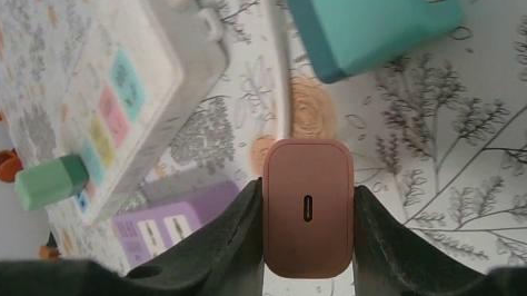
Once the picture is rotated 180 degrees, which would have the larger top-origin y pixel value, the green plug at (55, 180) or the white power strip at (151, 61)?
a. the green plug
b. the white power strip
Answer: b
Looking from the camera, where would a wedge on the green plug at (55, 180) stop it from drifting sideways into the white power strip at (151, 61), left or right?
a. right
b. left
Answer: a
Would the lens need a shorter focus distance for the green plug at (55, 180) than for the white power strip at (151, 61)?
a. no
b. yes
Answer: a
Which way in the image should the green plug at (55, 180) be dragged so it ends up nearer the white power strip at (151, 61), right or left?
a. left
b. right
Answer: b
